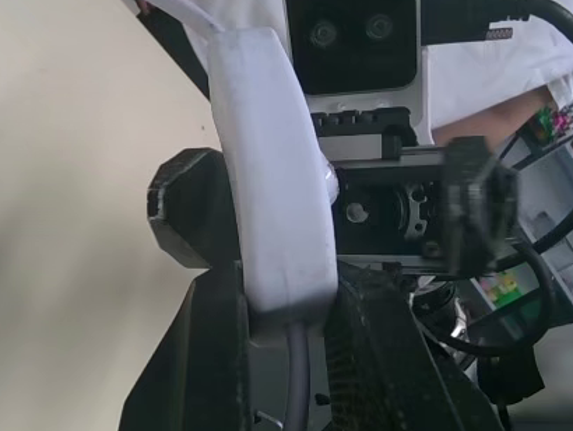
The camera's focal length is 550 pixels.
Point (172, 163) to the switch seen at (271, 189), how far? Give it in mm. Roughly is fine.
66 millimetres
How far away from the viewer does the switch seen at (271, 189) sit? Give it in mm. Roughly is fine.
85 millimetres
Which is farther away in this picture, point (24, 416) or point (172, 163)?
Point (24, 416)
